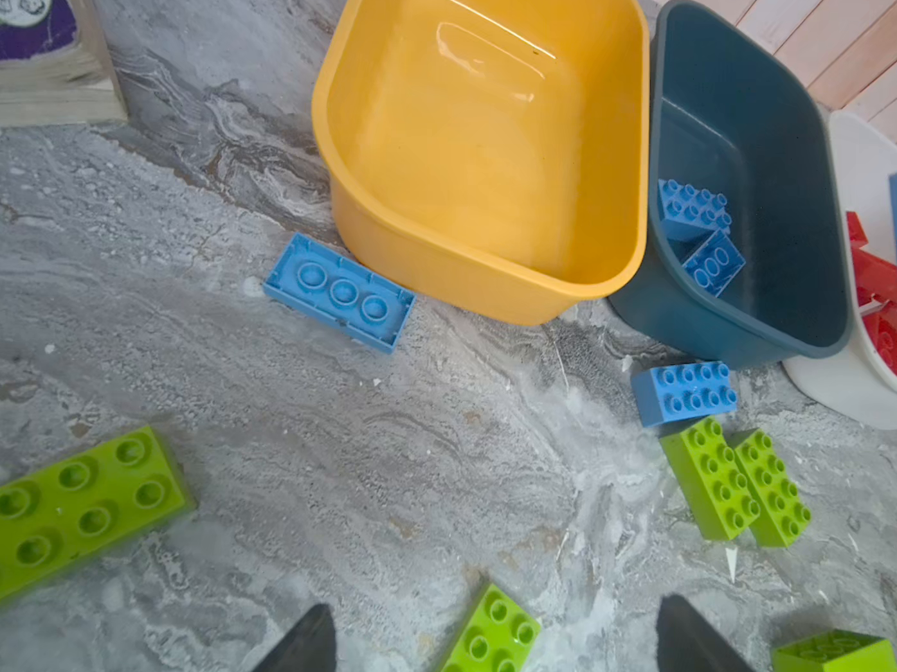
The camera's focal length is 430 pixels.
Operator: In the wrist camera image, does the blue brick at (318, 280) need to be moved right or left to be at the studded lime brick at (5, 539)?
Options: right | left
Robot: left
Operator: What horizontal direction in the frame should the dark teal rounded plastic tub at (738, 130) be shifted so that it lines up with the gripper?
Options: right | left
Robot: left
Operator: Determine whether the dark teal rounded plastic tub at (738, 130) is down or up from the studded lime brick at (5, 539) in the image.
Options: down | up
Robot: up
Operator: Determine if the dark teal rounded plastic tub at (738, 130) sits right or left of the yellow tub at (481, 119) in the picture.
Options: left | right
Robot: right
